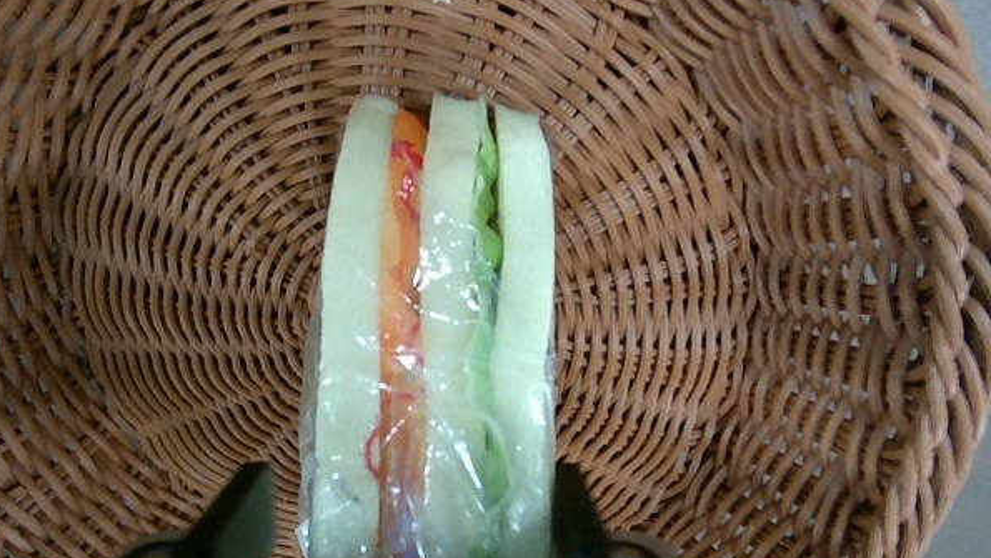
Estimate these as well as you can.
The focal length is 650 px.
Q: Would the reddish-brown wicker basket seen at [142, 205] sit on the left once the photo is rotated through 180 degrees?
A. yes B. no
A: B
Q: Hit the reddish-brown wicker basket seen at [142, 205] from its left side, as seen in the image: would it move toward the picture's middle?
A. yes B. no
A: A
